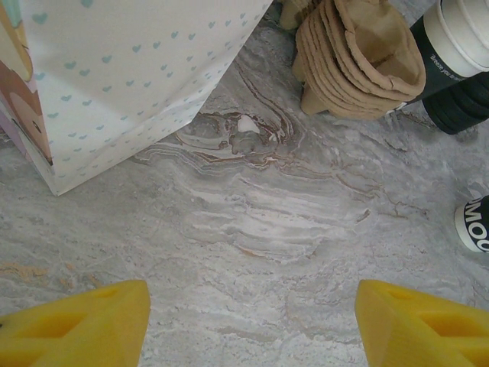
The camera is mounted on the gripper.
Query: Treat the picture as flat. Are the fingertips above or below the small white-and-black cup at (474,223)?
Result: below
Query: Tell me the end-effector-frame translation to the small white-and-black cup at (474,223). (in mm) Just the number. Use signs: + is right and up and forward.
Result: 264, -122, 232
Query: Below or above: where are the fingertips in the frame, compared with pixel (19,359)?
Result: above
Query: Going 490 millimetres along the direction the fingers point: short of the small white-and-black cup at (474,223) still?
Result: no
